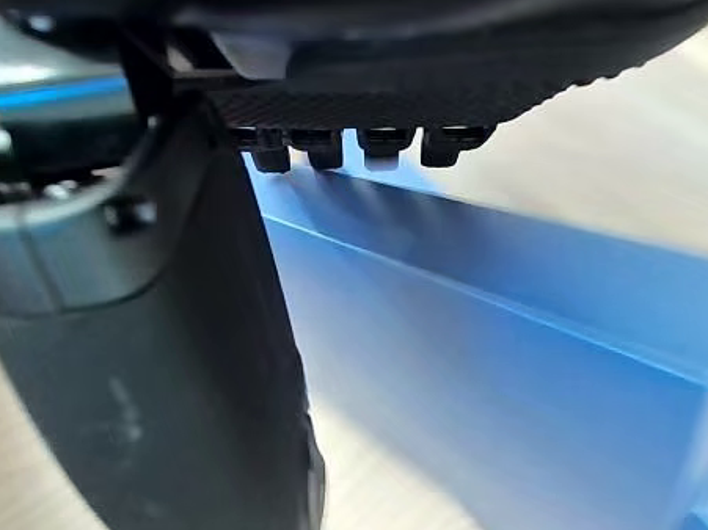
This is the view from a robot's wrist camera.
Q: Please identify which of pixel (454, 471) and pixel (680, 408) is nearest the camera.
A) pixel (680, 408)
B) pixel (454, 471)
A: A
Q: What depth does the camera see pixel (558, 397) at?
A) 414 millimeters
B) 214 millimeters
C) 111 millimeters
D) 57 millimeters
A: C
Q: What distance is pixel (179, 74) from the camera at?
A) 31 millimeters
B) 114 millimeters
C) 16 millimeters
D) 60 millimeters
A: D
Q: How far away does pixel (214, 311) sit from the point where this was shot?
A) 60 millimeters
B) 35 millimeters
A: A
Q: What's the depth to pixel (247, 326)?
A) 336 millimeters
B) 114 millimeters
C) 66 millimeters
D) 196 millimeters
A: C
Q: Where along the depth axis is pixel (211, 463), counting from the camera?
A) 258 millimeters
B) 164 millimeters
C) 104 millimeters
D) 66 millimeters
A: D
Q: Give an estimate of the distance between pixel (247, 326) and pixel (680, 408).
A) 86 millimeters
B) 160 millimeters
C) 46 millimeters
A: A
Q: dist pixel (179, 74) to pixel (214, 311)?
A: 30 millimeters.
